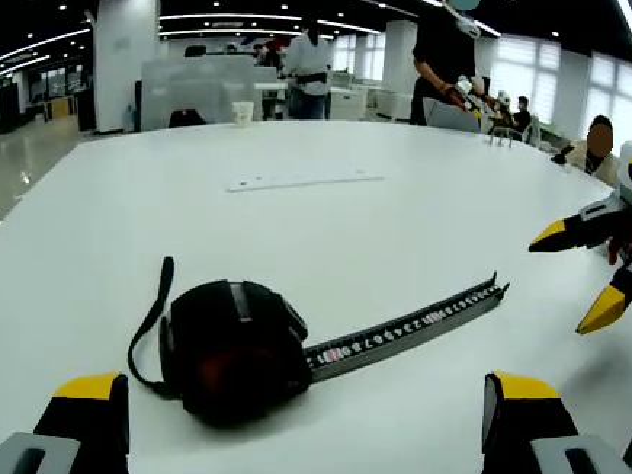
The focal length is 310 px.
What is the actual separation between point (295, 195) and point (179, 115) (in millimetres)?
745

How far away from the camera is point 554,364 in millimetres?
213

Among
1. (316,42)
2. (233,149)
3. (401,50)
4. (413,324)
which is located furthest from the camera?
(401,50)

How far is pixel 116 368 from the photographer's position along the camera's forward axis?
192 millimetres

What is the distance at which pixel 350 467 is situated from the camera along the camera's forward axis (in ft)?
0.50

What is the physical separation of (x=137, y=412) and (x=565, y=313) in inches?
17.69

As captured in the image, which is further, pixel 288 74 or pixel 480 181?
pixel 288 74

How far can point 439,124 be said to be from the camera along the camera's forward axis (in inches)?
54.01

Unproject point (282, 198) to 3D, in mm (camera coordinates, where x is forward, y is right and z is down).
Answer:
(481, -53, -61)

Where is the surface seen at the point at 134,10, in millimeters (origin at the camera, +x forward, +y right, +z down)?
(2765, -2466, -3066)

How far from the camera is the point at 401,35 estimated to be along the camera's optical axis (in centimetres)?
493.1

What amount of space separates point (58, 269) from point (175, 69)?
0.97 meters

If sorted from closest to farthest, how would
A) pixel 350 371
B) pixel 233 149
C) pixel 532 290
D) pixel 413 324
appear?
pixel 350 371 → pixel 413 324 → pixel 532 290 → pixel 233 149

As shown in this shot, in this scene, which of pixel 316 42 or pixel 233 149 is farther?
pixel 316 42

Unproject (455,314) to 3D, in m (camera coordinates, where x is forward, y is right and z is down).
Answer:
(0.254, 0.127, 0.071)

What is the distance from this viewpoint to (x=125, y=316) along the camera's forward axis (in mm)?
241

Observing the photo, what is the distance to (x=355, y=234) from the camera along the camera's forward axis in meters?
0.40

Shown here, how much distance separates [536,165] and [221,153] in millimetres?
1250

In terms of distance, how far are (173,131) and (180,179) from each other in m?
0.51

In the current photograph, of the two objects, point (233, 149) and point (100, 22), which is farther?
point (100, 22)

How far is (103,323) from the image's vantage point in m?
0.23

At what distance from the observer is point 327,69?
8.251 feet

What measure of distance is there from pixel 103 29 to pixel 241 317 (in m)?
4.71
